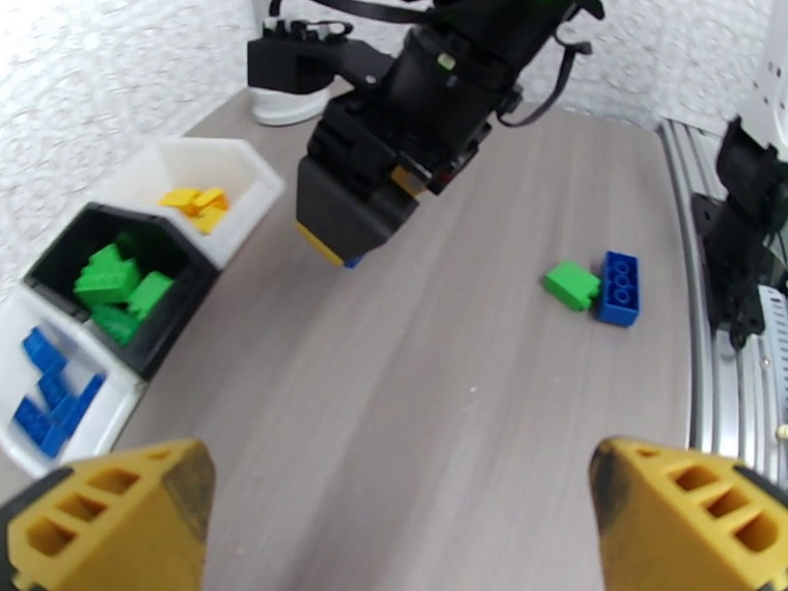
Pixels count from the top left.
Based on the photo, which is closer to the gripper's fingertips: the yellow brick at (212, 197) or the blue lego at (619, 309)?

the blue lego

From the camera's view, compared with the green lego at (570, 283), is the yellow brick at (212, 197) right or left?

left

